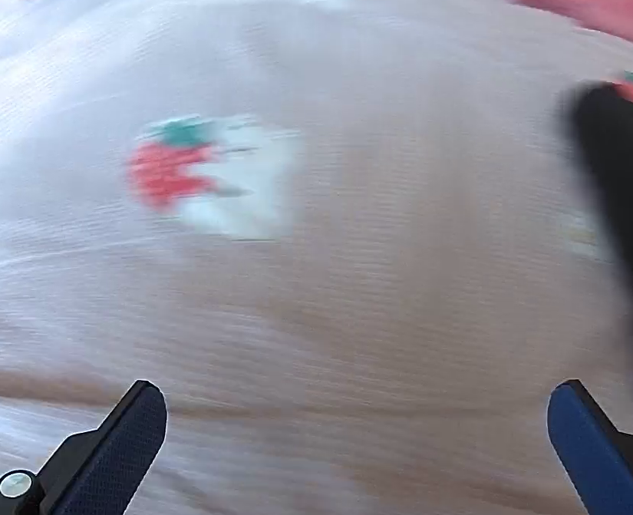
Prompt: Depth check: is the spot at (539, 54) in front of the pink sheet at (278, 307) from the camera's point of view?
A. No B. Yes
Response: A.

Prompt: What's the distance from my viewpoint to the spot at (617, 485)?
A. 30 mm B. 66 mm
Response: B.

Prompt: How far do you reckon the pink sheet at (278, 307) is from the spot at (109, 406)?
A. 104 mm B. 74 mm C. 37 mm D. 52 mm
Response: B.

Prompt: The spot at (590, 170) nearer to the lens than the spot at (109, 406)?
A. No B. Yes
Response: A.

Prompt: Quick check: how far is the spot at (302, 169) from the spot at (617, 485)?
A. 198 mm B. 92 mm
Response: A.

